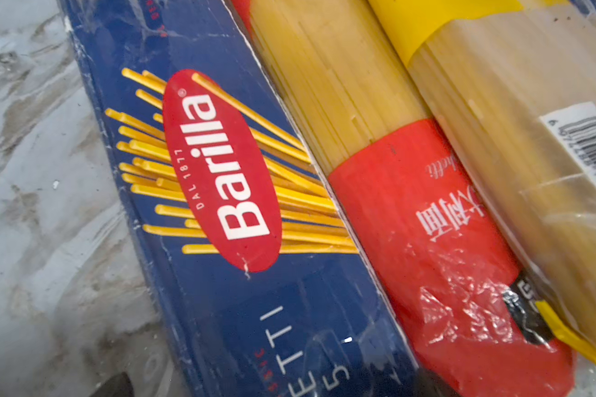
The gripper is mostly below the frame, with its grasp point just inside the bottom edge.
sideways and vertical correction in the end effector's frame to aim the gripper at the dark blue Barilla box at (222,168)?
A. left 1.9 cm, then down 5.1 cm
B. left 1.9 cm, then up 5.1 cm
B
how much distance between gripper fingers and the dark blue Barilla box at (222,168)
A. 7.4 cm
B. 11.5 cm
A
